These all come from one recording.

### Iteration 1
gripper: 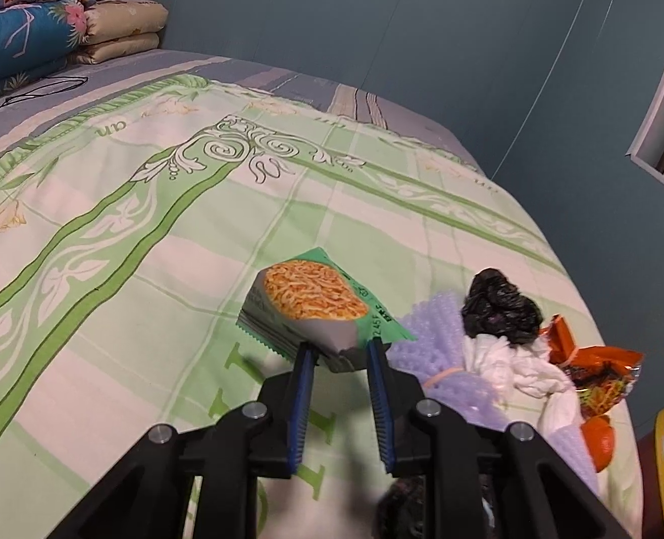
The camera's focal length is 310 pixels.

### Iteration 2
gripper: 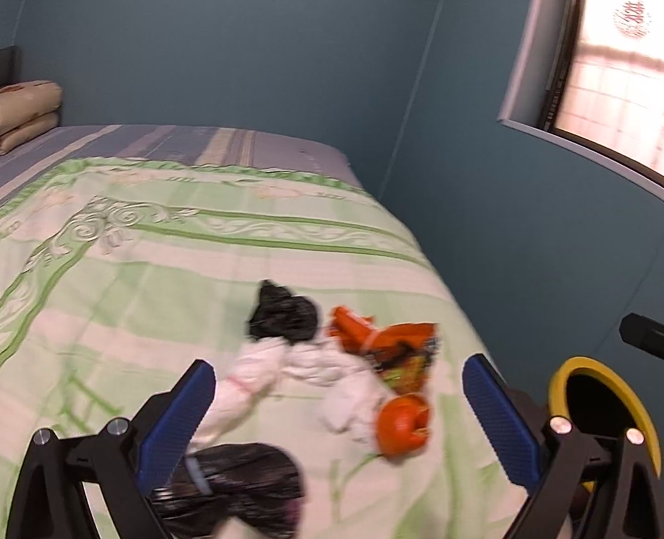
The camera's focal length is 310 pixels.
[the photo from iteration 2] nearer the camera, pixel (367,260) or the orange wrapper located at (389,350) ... The orange wrapper located at (389,350)
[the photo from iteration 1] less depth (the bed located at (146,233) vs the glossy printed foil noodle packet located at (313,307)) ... The glossy printed foil noodle packet

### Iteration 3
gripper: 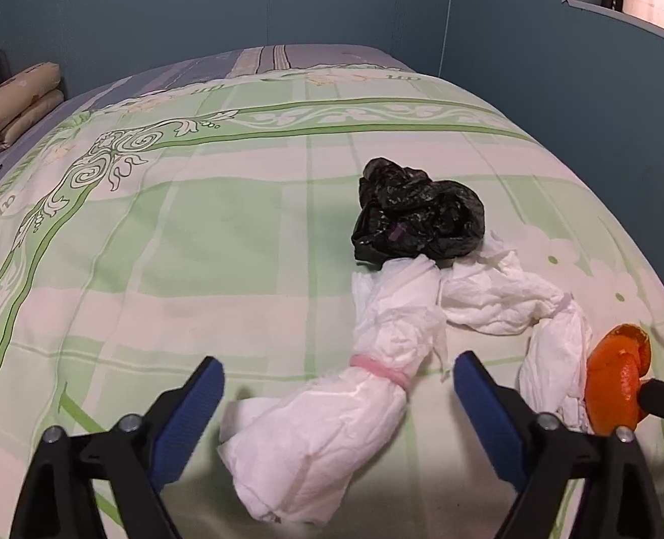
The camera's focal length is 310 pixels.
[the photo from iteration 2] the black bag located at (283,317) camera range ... 0.312 m
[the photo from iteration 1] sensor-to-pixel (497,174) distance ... 1.497 m
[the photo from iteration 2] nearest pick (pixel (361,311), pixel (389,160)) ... Pixel (361,311)
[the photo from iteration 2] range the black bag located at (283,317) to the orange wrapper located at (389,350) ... 0.112 m
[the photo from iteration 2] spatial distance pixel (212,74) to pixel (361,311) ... 1.538 m
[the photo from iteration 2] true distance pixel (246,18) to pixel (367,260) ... 1.502 m
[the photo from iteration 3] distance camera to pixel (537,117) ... 0.724 m
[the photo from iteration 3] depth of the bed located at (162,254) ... 0.199 m
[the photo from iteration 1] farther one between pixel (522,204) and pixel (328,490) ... Pixel (522,204)
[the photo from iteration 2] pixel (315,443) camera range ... 0.235 m
